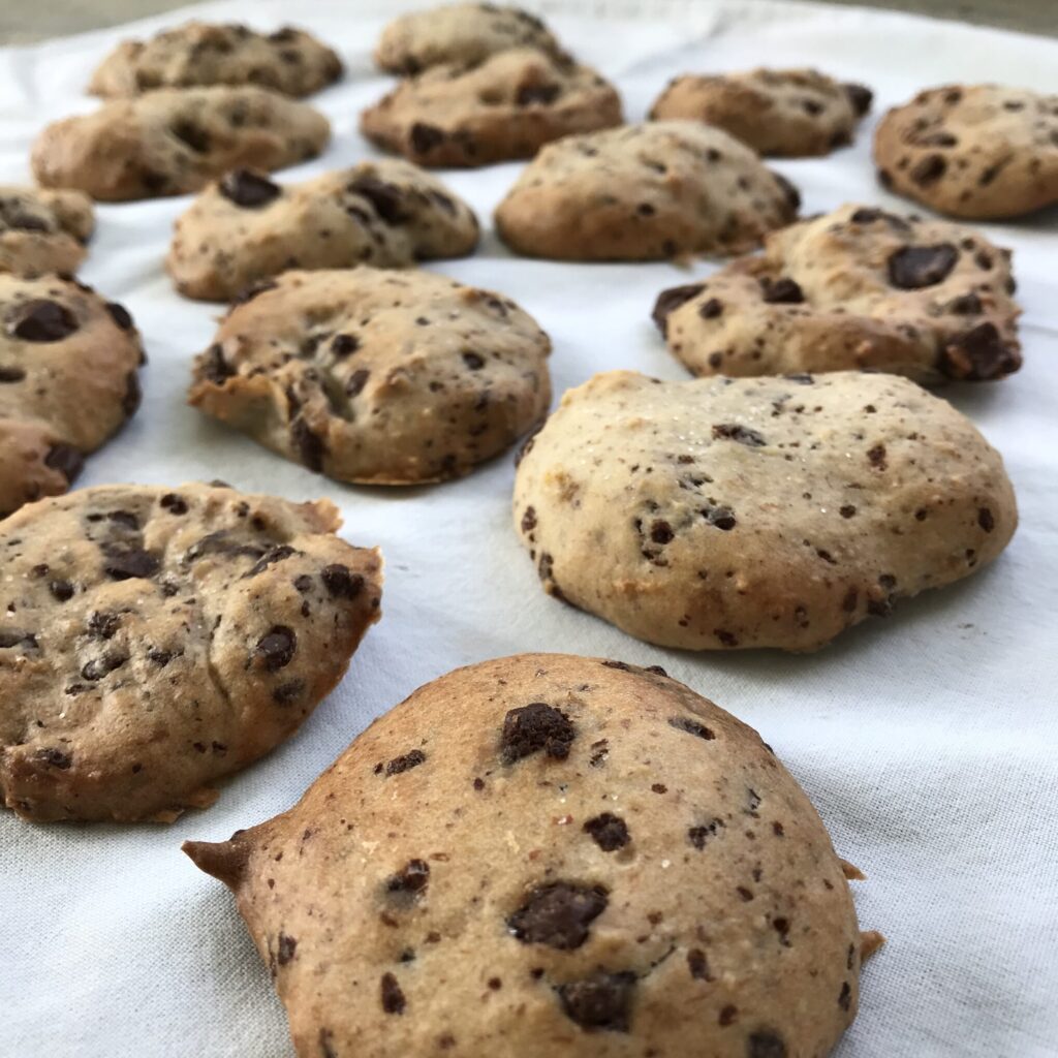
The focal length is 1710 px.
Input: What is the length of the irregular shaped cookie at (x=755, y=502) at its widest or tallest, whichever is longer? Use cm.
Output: around 6.9 centimeters
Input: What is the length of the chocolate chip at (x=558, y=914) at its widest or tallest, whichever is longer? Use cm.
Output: around 1.1 centimeters
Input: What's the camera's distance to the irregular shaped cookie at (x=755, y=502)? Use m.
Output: around 0.232 meters
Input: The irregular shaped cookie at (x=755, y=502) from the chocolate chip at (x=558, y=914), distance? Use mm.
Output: around 76 millimeters
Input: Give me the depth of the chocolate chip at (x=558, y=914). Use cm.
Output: around 17.6 centimeters
